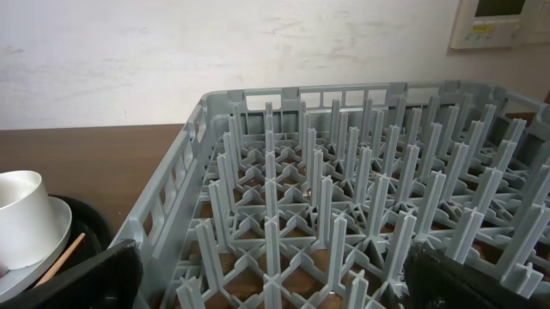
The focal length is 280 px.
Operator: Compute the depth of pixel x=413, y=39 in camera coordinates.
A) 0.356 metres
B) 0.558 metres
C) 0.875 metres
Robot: B)
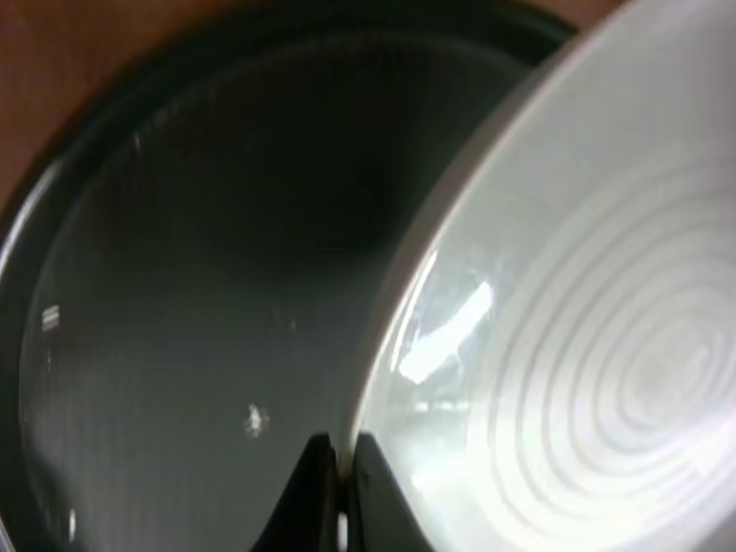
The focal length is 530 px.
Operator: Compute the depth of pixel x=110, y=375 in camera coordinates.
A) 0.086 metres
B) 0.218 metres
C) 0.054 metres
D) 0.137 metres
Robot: B)
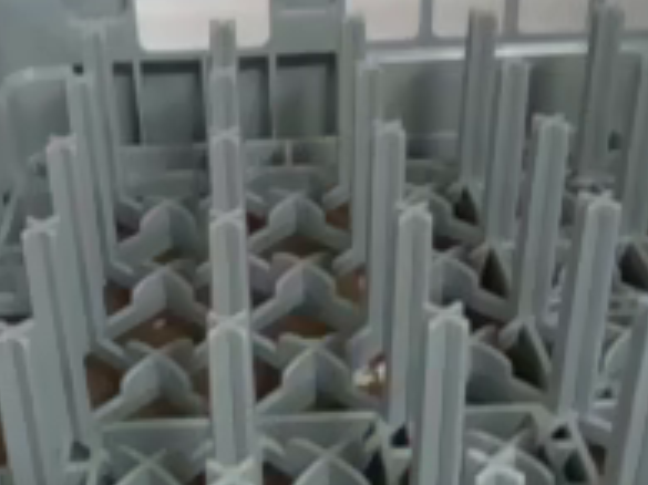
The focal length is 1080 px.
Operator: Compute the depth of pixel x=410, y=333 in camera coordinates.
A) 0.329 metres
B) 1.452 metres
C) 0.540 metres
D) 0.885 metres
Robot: A)
